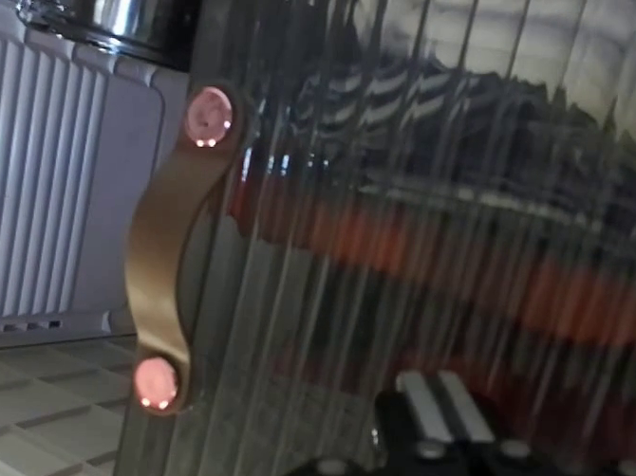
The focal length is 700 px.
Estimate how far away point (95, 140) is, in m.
0.474
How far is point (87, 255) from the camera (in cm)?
50.0
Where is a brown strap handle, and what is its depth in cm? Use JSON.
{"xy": [187, 182], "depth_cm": 18.6}
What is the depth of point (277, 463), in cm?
19.2
